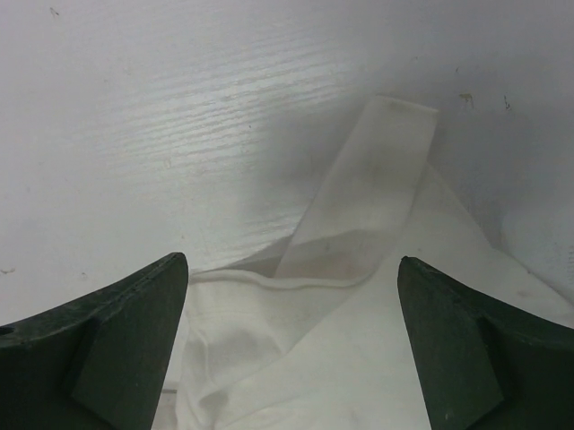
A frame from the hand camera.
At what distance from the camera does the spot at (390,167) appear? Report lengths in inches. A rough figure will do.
About 7 inches.
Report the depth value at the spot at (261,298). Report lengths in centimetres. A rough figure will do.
20 centimetres, roughly.
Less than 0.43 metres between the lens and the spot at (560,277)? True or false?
true
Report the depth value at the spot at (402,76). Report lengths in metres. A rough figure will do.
0.15 metres from the camera.
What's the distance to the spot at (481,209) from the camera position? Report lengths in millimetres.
Close to 169 millimetres.
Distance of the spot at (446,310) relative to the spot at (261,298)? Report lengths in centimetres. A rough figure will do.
approx 11 centimetres
